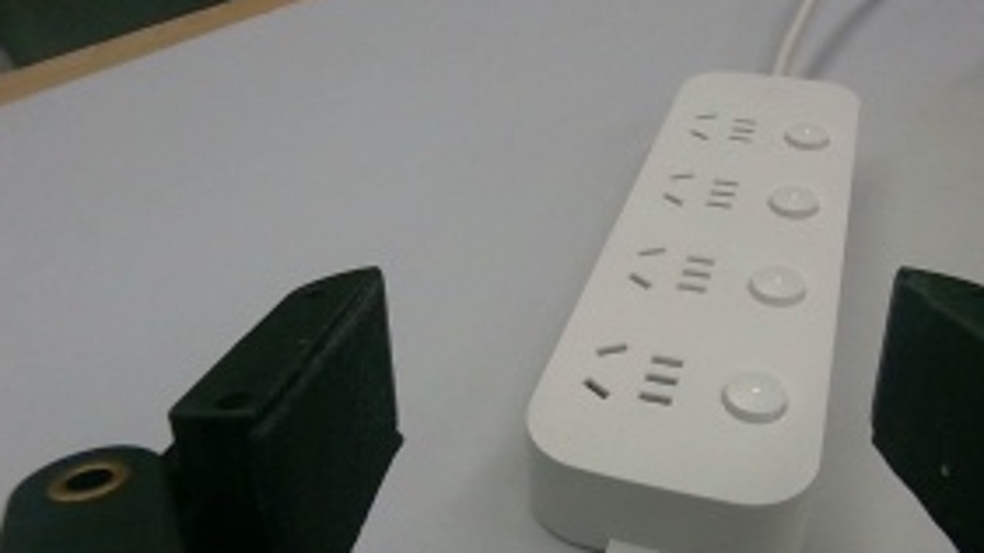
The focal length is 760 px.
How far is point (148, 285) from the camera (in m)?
0.272
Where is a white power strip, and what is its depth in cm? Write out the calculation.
Position in the image: (681, 397)
Endpoints: (568, 324), (832, 356)
Size in pixels = √((832 - 568)² + (356 - 324)²) = 266 px
Actual size ≈ 6.7 cm
Depth = focal length × actual size / size in pixels = 760 × 6.7 / 266 = 19.1 cm
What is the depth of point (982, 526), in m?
0.088
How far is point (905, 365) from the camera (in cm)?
10.1
